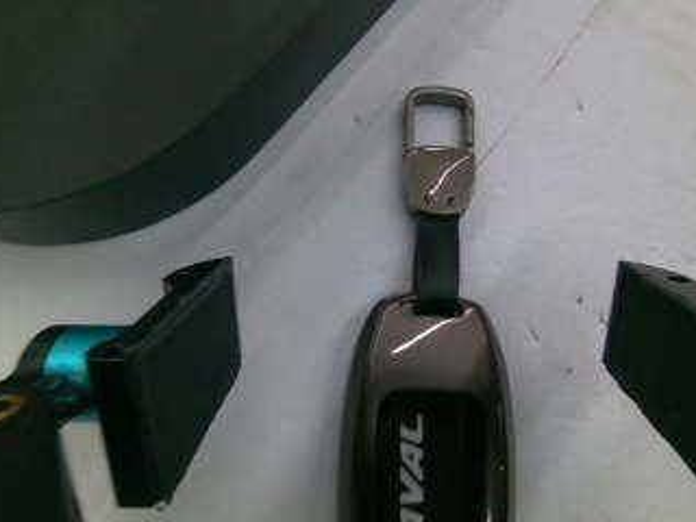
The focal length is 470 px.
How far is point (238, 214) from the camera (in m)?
0.140
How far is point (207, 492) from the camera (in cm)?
12.3
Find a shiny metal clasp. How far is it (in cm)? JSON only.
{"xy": [438, 166], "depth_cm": 13.6}
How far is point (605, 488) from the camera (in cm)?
12.5
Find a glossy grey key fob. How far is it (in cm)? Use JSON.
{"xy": [425, 460], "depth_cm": 11.5}
